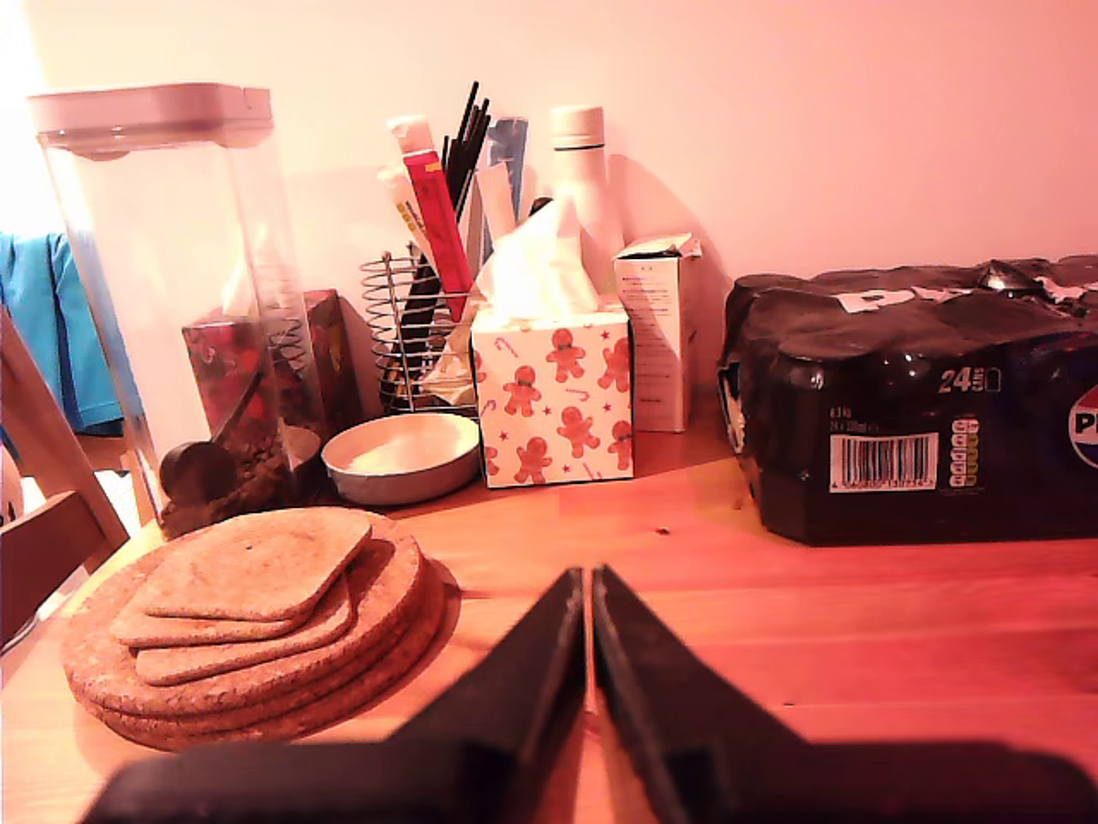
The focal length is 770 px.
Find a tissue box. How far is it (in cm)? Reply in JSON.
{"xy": [555, 378], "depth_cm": 55.7}
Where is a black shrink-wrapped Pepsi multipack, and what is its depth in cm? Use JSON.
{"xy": [913, 404], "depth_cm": 44.3}
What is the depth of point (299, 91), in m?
0.684
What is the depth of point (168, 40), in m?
0.680
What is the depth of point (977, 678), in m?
0.361
